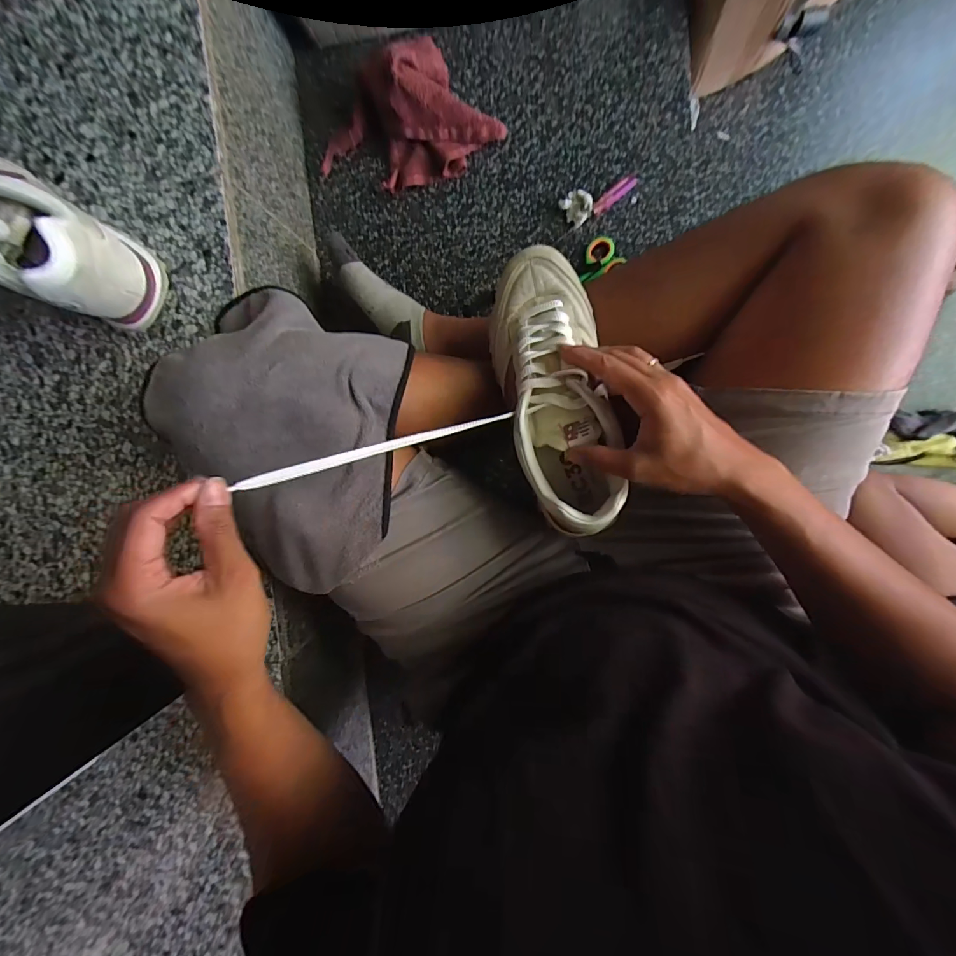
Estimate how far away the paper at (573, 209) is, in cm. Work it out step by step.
Opposite edges: (565, 220), (591, 195)
Real size ~ 4.5 cm
Size in the image = sqrt((591 - 565)**2 + (220 - 195)**2) = 36 px
Focal length ~ 420 px
Depth = focal length * real size / size in the image = 420 * 4.5 / 36 = 52.5 cm
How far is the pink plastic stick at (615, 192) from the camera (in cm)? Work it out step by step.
Opposite edges: (592, 213), (636, 176)
Real size ~ 7.1 cm
Size in the image = sqrt((636 - 592)**2 + (213 - 176)**2) = 57 px
Depth = focal length * real size / size in the image = 420 * 7.1 / 57 = 52.3 cm
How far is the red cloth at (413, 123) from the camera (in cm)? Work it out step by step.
Opposite edges: (322, 174), (447, 67)
Real size ~ 20.5 cm
Size in the image = sqrt((447 - 322)**2 + (174 - 67)**2) = 165 px
Depth = focal length * real size / size in the image = 420 * 20.5 / 165 = 52.2 cm
